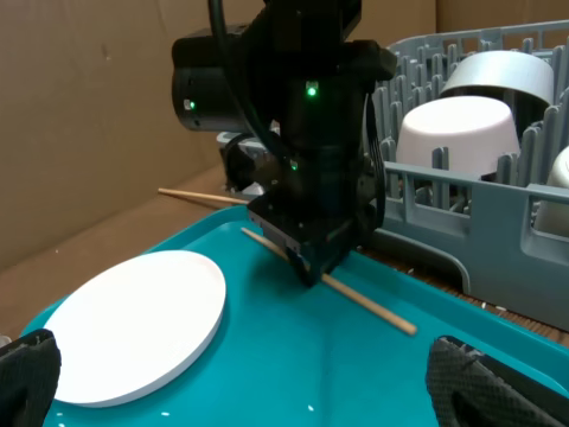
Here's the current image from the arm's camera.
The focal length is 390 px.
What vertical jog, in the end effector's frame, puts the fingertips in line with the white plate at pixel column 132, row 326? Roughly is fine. 0.18 metres down
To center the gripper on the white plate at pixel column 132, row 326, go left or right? left
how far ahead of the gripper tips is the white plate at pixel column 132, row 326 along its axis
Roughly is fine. 0.21 metres
